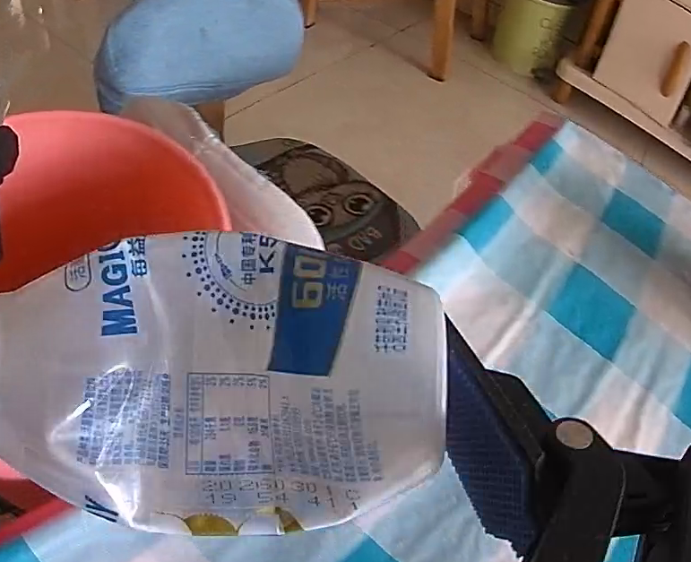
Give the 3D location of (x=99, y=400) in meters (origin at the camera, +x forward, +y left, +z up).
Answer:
(0.087, 0.041, -0.022)

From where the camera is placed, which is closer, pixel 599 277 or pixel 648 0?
pixel 599 277

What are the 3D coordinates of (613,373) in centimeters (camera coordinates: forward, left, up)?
(30.2, -16.4, -6.1)

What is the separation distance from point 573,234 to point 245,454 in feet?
1.10

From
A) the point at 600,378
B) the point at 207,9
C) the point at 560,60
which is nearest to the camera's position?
the point at 600,378

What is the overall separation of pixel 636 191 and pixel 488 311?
0.712 ft

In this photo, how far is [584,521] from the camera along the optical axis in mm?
66

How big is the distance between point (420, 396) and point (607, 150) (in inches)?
17.36

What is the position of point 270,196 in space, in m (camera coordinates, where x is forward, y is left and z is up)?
(0.316, 0.044, 0.049)

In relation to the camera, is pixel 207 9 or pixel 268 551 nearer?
pixel 268 551

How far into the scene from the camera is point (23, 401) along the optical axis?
8.4cm

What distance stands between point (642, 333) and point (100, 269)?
338mm

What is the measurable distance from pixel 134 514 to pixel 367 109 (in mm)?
1217

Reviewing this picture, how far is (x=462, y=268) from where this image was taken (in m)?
0.33

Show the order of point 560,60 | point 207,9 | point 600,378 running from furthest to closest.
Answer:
point 560,60 > point 207,9 > point 600,378

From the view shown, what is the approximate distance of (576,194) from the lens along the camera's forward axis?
15.74 inches

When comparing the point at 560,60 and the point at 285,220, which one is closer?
the point at 285,220

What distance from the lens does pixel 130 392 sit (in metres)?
0.09

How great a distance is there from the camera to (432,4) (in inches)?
64.84

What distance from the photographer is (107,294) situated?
0.300 ft

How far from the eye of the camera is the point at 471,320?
30.8 cm

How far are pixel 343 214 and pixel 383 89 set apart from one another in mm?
778

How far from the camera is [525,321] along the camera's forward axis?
0.31 metres
